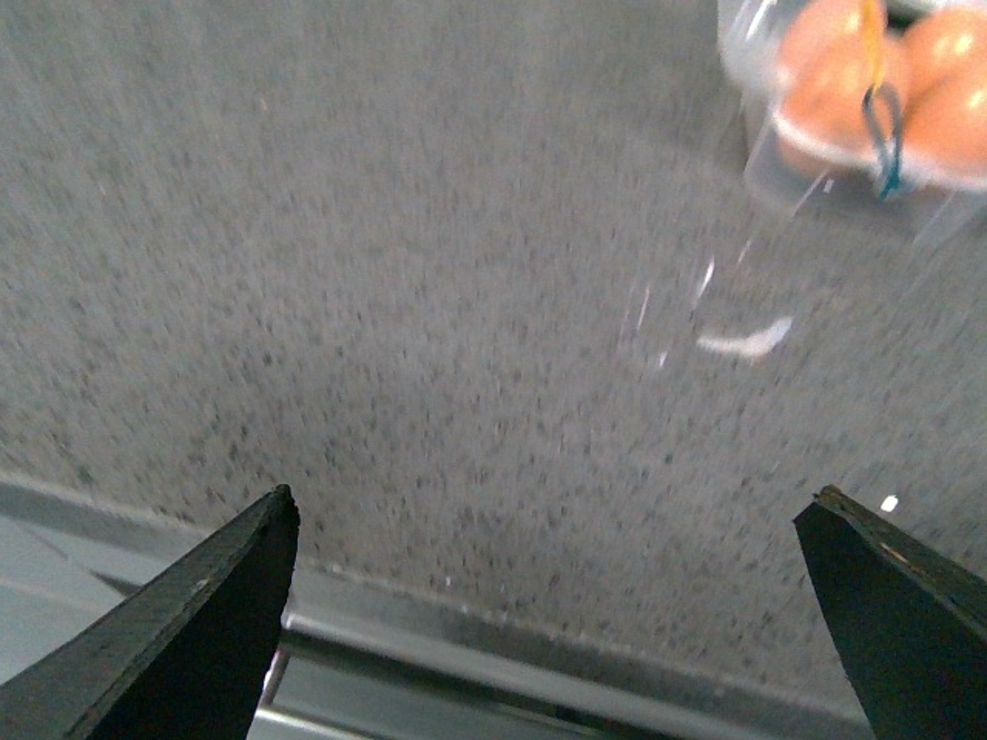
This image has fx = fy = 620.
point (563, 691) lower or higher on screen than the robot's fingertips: lower
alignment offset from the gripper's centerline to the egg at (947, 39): 17.9 cm to the right, 6.5 cm up
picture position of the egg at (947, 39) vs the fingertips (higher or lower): higher
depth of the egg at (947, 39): 25.2 cm
